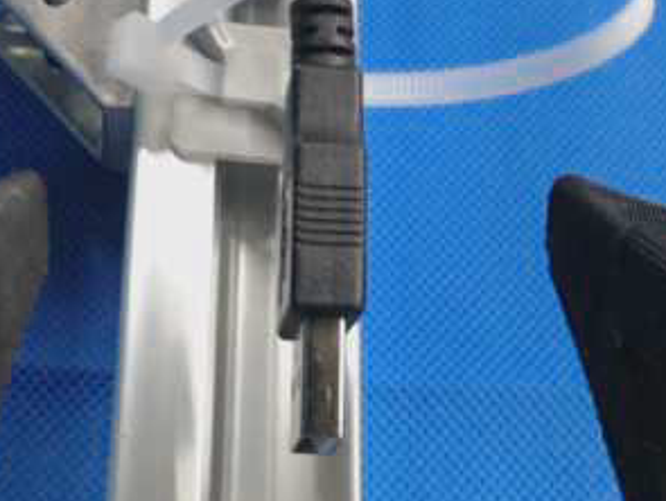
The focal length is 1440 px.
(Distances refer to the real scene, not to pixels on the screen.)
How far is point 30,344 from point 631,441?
0.312 ft

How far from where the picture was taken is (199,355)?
7.01 inches

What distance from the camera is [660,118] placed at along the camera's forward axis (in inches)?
9.25

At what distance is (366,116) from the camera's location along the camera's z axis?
22.6 cm

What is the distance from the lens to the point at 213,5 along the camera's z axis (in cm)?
16.9

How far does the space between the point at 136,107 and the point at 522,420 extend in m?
0.071

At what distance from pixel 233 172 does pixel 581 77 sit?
0.071m

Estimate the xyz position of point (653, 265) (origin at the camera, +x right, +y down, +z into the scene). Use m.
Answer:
(0.027, 0.001, 0.124)

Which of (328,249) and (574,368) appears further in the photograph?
(574,368)

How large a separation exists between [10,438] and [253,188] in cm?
4.8

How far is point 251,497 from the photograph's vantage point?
177 millimetres

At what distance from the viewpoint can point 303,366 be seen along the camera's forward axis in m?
0.144

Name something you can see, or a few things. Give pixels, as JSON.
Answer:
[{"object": "wire", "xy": [321, 224]}]

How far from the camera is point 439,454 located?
206 millimetres

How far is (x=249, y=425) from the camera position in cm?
18.1

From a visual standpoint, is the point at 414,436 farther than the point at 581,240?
Yes

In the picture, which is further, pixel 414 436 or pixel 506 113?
pixel 506 113

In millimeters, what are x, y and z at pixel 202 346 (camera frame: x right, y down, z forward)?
(-16, 12, 178)
